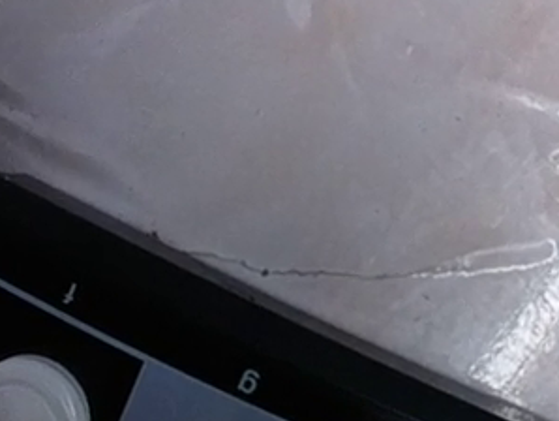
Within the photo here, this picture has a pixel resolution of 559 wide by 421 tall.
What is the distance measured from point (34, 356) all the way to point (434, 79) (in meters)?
0.082

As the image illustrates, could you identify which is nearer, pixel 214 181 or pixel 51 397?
pixel 51 397

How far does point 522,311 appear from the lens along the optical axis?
0.377 feet

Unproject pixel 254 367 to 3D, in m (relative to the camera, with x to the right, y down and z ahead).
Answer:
(-0.004, 0.024, 0.099)

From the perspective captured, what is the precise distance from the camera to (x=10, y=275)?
10.0 centimetres

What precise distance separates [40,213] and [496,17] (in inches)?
3.37

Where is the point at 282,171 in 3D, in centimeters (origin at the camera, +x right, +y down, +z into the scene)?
(0.0, -0.7, 11.5)

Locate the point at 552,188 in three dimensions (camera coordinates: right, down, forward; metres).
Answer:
(0.050, -0.005, 0.114)

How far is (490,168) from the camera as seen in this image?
0.115 metres

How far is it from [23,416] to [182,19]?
7.1 centimetres

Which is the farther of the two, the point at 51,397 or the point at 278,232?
the point at 278,232

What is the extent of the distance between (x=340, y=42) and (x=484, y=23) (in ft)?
0.088

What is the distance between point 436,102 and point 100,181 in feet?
0.200

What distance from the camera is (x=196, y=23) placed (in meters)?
0.115

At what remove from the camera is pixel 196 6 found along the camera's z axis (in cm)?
11.5

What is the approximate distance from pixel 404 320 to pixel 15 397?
67mm

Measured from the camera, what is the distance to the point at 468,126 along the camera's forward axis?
11.4 centimetres

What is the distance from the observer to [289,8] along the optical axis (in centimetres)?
11.5

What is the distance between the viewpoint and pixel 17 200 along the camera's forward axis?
0.331 ft

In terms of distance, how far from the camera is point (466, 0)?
0.114m
